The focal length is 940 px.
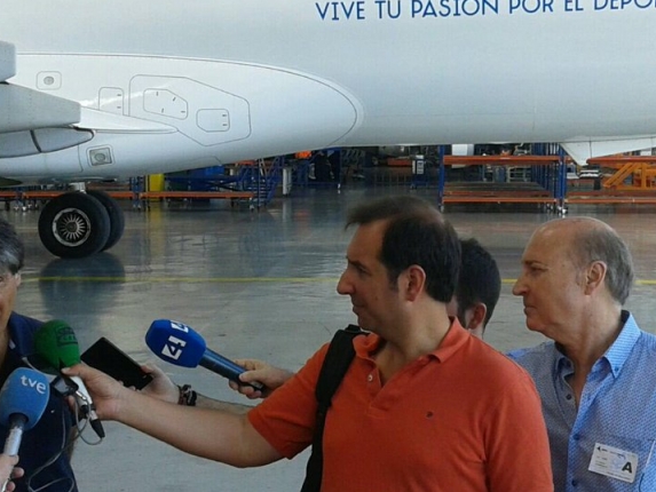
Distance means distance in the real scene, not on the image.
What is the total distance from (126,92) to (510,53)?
11.3 ft

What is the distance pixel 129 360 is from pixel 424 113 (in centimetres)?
657

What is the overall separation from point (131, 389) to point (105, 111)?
22.4 feet

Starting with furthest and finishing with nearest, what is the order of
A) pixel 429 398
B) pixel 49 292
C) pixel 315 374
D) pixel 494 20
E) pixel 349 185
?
pixel 349 185 → pixel 49 292 → pixel 494 20 → pixel 315 374 → pixel 429 398

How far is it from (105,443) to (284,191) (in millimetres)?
16508

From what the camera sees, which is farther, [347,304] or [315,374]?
[347,304]

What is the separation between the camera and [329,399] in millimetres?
2046

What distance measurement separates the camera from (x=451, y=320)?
205 centimetres

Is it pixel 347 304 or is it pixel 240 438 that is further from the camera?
pixel 347 304

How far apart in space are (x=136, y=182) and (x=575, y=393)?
17.4m

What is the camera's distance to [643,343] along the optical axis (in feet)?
6.98

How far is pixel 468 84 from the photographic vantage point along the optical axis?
27.1 ft

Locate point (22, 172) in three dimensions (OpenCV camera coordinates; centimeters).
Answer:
(-278, -67, 888)

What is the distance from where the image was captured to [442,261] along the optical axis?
194cm

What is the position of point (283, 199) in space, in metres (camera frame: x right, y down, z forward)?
(-0.97, -1.02, 20.84)

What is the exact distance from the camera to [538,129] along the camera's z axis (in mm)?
8732

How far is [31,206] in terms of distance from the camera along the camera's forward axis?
19.1m

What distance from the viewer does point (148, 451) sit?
495 centimetres

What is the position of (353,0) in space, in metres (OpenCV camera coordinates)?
(0.22, -2.14, 8.25)

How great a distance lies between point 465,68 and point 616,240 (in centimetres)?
617

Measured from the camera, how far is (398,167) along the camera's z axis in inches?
1315

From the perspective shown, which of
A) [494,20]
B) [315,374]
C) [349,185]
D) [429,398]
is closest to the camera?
[429,398]

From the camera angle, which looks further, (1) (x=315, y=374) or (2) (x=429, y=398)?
(1) (x=315, y=374)
